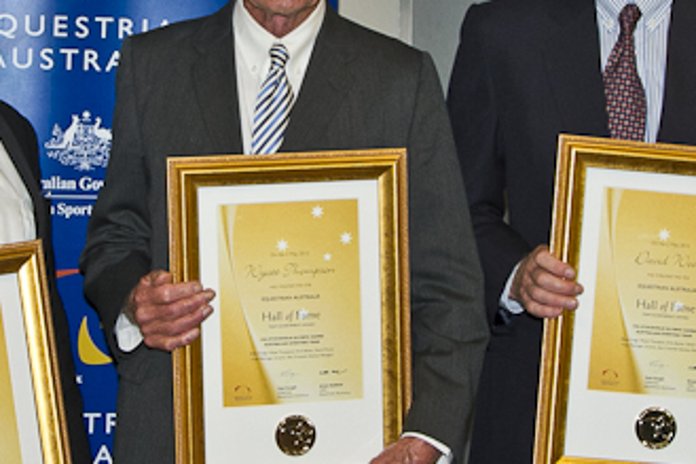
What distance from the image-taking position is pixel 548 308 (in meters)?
2.68

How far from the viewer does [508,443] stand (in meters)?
2.94

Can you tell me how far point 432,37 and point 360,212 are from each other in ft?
7.54

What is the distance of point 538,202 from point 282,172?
669 millimetres

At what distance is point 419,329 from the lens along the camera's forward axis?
2788 mm

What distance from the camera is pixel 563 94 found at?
2.89m

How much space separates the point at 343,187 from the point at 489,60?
591 mm

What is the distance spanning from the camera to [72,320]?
12.8 feet

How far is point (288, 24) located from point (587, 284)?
0.84 meters

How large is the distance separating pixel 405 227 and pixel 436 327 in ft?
0.85

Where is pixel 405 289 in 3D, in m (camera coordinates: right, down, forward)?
(0.11, 0.11, 2.65)

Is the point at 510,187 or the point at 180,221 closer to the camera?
the point at 180,221

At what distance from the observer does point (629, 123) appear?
2880 mm

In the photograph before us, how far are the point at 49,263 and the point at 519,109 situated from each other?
1085 mm

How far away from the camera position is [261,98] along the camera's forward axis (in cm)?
280

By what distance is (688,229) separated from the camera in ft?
8.72

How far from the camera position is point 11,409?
8.28 ft

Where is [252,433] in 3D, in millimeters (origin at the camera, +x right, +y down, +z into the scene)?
(-188, 392, 2600)

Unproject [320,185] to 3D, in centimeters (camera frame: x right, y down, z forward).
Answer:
(-5, -9, 259)
